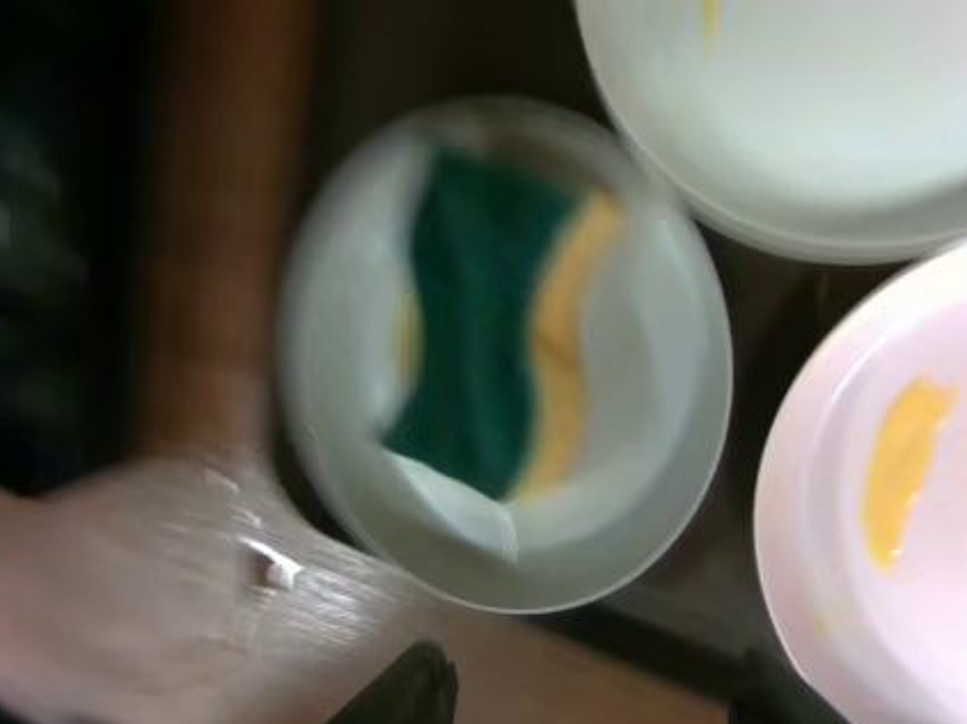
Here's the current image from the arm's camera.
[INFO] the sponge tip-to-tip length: 4.9 inches
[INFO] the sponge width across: 2.7 inches
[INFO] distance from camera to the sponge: 11.0 inches
